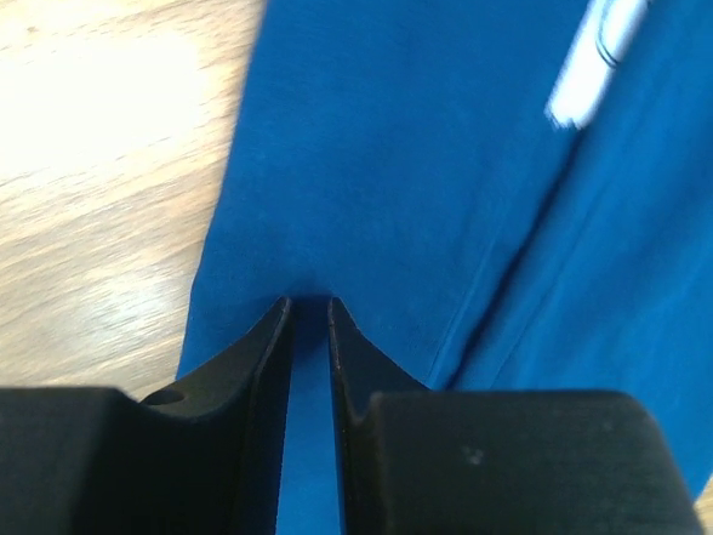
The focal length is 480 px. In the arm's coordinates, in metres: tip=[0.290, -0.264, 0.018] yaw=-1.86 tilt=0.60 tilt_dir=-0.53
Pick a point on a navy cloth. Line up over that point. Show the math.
Navy cloth: pixel (507, 250)
Going straight down, the gripper lands at: (306, 304)
Offset right in the image ≈ 0.069 m
Offset up in the image ≈ 0.014 m
Image right, in the arm's axes = (cos(yaw), sin(yaw)) = (cos(-1.86), sin(-1.86)) = (-0.285, -0.958)
Image up, in the arm's axes = (-sin(yaw), cos(yaw)) = (0.958, -0.285)
Move = offset right × image right + offset up × image up = 0.069 × (-0.285, -0.958) + 0.014 × (0.958, -0.285) = (-0.006, -0.070) m
New position = tip + move = (0.290, -0.264) + (-0.006, -0.070) = (0.284, -0.334) m
Length of the move = √((-0.006)² + (-0.070)²) = 0.070 m
Lined up before the move (within 0.02 m)? 0.070 ≥ 0.02, so no
